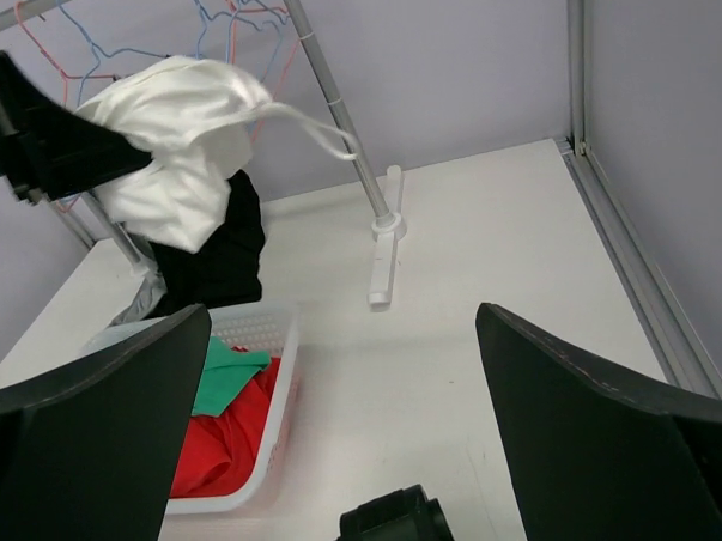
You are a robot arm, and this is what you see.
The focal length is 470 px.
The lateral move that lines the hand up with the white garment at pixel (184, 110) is 12.0 cm left.
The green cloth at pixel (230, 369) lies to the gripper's left.
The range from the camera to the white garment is 35.3 cm.
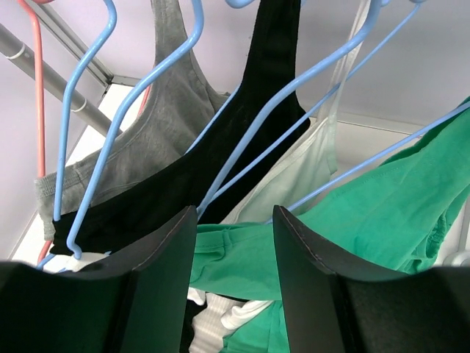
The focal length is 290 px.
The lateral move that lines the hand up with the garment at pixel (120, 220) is 8.4 cm left.
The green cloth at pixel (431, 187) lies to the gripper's right.
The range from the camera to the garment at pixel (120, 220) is 20.9 cm.
